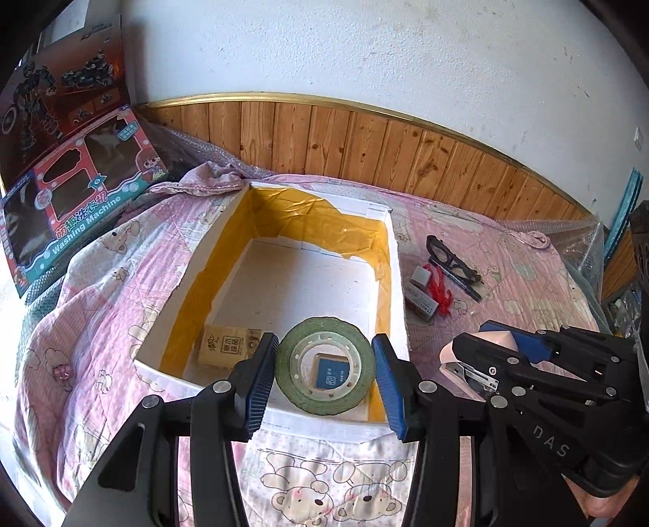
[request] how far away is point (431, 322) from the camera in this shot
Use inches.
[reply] 14.8
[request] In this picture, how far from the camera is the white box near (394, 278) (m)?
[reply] 0.275
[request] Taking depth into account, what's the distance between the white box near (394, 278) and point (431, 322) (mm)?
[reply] 157
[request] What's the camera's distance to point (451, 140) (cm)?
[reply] 51.0
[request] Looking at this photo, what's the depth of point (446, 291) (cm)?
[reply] 42.3
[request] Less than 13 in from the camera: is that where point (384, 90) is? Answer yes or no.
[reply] No.
